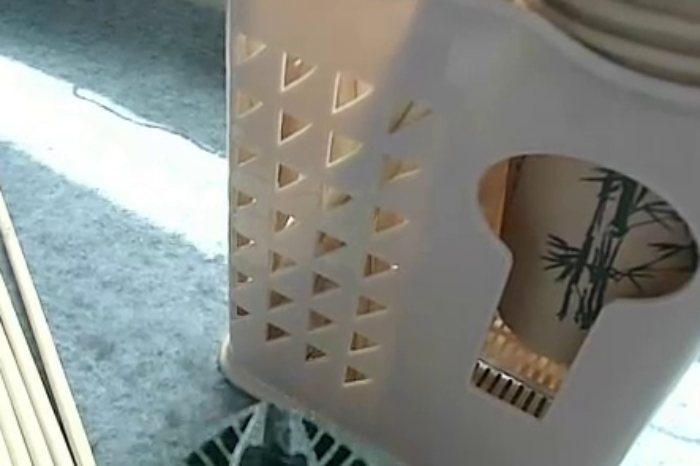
If this image were displayed normally, would the paper cup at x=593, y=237 show up on the left or right half?
Answer: right
If the robot kept only the right half of the image, would the paper cup still be visible?
Answer: yes
